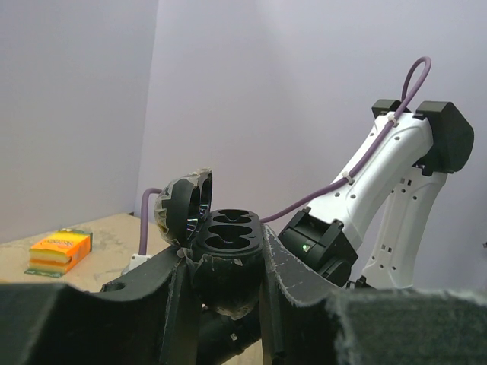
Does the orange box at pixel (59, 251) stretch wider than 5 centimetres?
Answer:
Yes.
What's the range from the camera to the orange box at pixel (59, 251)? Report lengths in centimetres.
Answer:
58.3 centimetres.
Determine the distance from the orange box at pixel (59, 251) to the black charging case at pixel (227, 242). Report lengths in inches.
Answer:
23.9 inches.
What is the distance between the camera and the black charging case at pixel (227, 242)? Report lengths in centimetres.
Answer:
11.3 centimetres.
